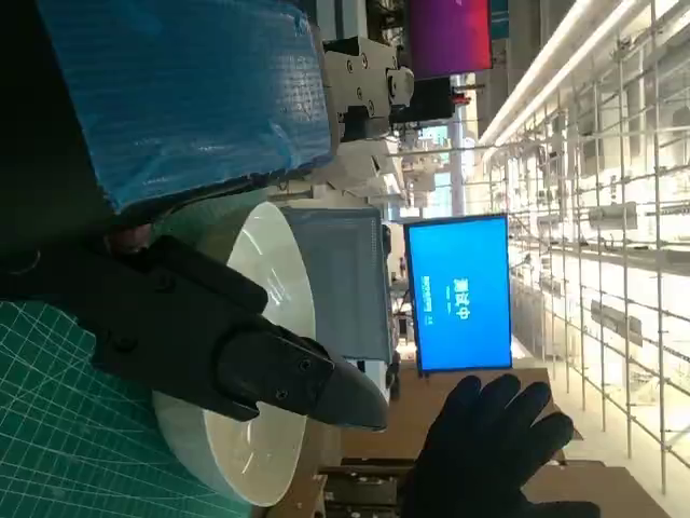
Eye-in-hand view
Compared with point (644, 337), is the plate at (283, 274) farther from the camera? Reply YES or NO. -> NO
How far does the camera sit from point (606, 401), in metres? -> roughly 3.750 metres
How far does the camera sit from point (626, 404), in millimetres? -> roughly 3560 millimetres
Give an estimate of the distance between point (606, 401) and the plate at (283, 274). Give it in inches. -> roughly 167.8 inches
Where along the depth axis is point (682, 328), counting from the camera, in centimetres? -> roughly 309.1 centimetres
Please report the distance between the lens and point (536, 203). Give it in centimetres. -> roughly 440.2 centimetres
